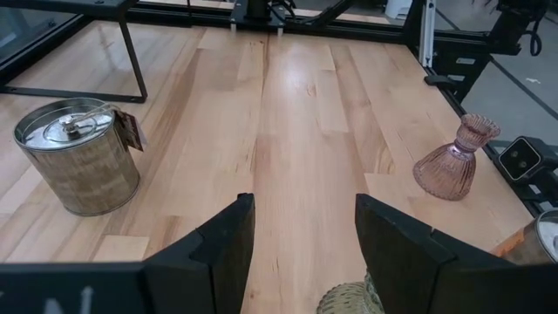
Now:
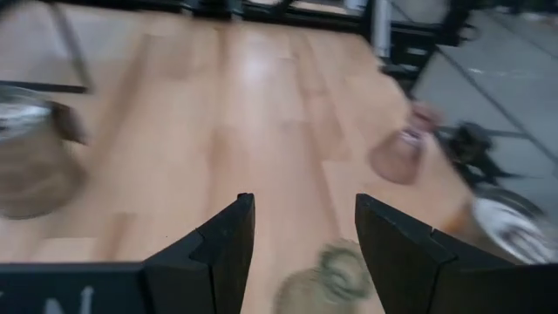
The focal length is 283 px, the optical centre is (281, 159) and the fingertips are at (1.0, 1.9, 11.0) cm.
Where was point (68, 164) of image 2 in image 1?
[128, 168]
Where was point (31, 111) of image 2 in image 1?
[100, 119]
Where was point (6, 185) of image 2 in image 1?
[76, 185]
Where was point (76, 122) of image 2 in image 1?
[136, 130]
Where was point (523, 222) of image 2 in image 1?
out of view
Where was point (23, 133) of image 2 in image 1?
[93, 139]
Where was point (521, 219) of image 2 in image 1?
out of view
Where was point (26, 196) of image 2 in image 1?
[92, 196]
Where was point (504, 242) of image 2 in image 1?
out of view
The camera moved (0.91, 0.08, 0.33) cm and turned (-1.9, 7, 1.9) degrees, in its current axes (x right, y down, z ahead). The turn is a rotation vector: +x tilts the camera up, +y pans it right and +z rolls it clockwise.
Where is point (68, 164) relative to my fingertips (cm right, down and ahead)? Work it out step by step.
Match in image 1: (128, 168)
Lens distortion: small, but the point shifts too little to triangulate reliably
Depth by eye ≈ 26.4 cm
Right of the camera ≈ -20.1 cm
Down from the camera ≈ 0.4 cm
From the fingertips = (right, down, depth) − fingertips = (-20.1, 0.4, 26.4) − (1.0, 1.9, 11.0) = (-21.1, -1.5, 15.4) cm
Would the fingertips close on that exact spot? no
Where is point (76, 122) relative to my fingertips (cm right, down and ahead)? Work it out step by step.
Match in image 1: (136, 130)
Lens distortion: small, but the point shifts too little to triangulate reliably
Depth by eye ≈ 26.6 cm
Right of the camera ≈ -19.5 cm
Down from the camera ≈ -3.6 cm
From the fingertips = (right, down, depth) − fingertips = (-19.5, -3.6, 26.6) − (1.0, 1.9, 11.0) = (-20.5, -5.5, 15.6) cm
Would the fingertips close on that exact spot? no
